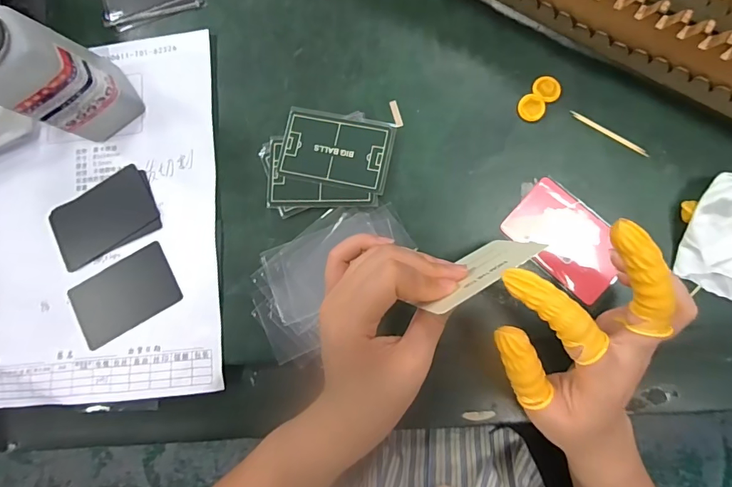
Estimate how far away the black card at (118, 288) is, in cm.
34.0
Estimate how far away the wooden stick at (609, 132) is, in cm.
32.2
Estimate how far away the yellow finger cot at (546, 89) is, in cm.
33.0
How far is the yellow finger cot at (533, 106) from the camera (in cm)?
32.7
